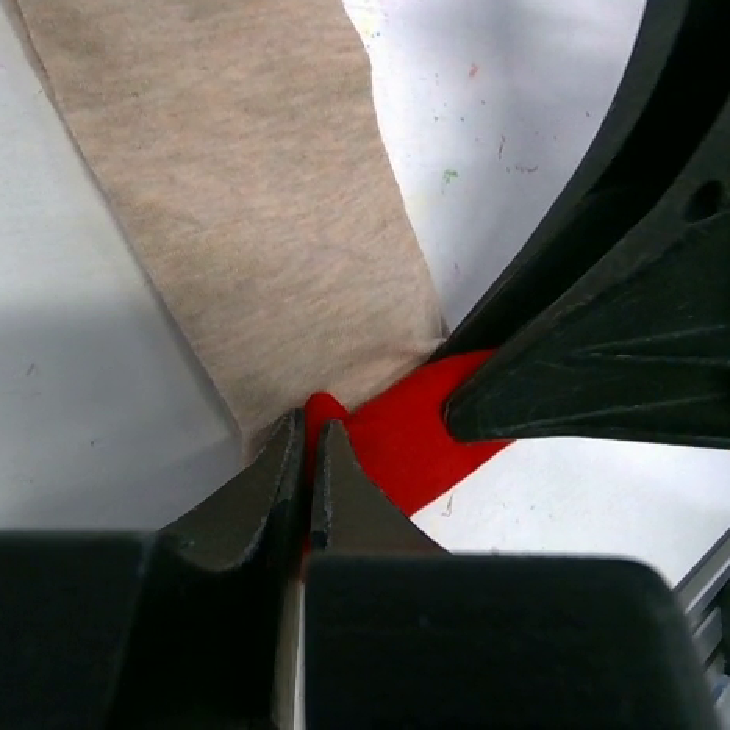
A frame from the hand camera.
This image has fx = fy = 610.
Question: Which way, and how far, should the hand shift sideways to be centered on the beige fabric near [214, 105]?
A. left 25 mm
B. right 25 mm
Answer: A. left 25 mm

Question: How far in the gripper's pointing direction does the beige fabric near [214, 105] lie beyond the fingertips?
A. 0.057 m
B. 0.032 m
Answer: A. 0.057 m

